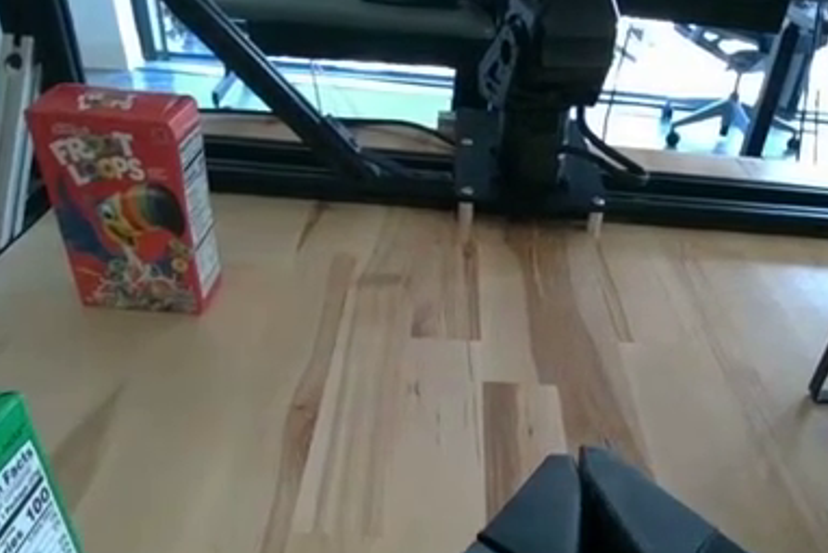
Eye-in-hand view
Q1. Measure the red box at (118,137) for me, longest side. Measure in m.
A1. About 0.125 m

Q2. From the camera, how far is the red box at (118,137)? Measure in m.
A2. About 0.364 m

